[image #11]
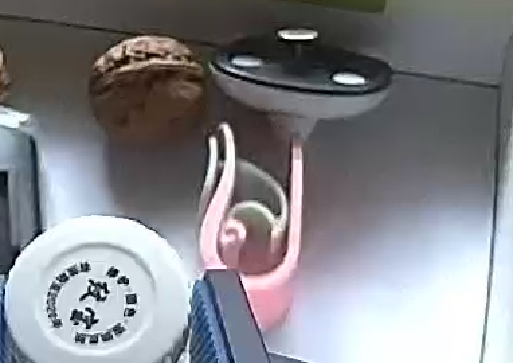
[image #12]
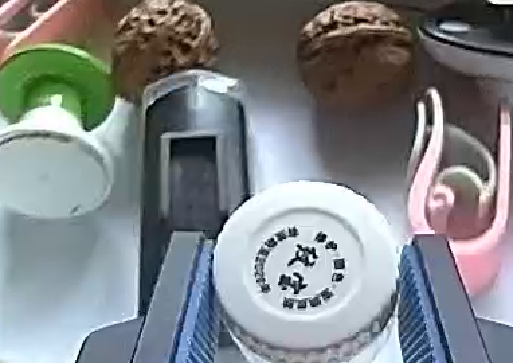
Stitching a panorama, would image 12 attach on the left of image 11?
yes

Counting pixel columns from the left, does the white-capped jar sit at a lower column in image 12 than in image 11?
no

